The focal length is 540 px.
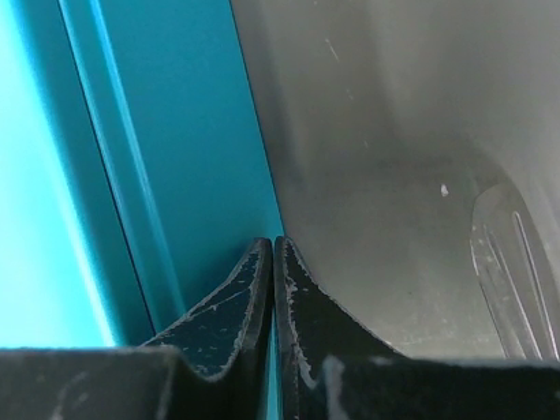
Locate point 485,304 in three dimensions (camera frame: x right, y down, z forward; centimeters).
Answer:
(5.6, 2.6, 14.5)

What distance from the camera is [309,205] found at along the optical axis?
0.162m

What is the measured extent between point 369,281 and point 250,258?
0.050 metres

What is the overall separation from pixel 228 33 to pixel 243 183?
4.3 cm

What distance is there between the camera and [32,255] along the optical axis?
11.6 centimetres

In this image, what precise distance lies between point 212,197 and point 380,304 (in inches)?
2.43

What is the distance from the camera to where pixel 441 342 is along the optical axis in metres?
0.155

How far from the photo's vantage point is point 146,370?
1.33 inches

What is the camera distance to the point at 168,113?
0.125 metres

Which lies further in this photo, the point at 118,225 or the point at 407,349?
the point at 407,349

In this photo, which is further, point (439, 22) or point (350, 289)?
point (350, 289)

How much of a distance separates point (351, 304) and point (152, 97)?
8.7 cm

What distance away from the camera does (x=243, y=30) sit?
154 mm

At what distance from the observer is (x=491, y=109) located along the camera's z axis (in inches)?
5.07

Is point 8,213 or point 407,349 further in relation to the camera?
point 407,349

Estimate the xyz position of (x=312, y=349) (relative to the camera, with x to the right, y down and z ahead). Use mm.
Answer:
(5, 20, 76)

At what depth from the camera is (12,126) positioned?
106 mm

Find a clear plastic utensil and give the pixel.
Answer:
(519, 267)
